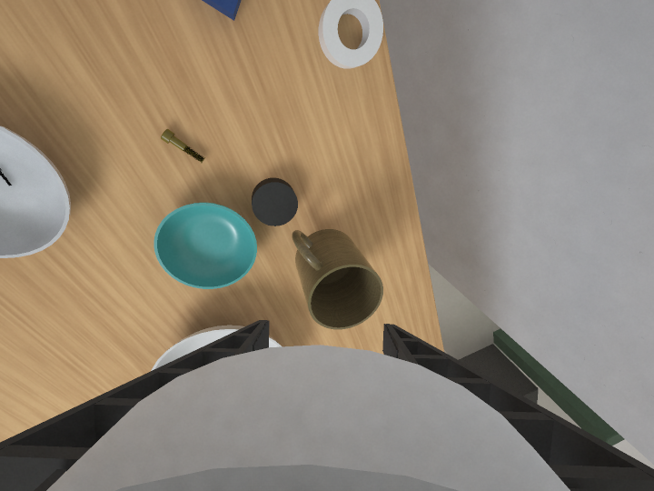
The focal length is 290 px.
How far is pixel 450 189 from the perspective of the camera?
92.9 centimetres

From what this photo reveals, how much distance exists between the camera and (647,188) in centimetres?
42.5

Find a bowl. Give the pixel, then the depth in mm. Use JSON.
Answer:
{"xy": [205, 245], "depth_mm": 346}

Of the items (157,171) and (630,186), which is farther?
(630,186)

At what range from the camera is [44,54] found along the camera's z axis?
0.801 feet

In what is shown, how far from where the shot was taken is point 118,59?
0.843 feet

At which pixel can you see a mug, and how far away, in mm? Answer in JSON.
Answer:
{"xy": [341, 287], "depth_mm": 399}

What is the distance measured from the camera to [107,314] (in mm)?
358

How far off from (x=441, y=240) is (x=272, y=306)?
0.911 meters

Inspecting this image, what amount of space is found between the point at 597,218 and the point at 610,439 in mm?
1682

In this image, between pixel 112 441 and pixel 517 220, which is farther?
pixel 517 220

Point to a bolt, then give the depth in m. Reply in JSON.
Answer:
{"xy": [173, 140], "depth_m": 0.286}

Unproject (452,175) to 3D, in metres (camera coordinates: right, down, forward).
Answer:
(0.390, -0.215, 0.888)

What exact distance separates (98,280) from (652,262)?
798 millimetres

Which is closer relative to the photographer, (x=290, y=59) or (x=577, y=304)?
(x=290, y=59)

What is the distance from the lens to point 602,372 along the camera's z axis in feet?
2.113

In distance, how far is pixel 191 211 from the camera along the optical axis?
317 millimetres

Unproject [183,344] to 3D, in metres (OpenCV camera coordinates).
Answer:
(-0.189, 0.130, 0.377)

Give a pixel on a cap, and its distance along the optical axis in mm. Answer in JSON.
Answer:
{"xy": [274, 202], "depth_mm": 325}

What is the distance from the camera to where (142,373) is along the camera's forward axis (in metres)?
0.409

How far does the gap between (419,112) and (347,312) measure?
0.809m
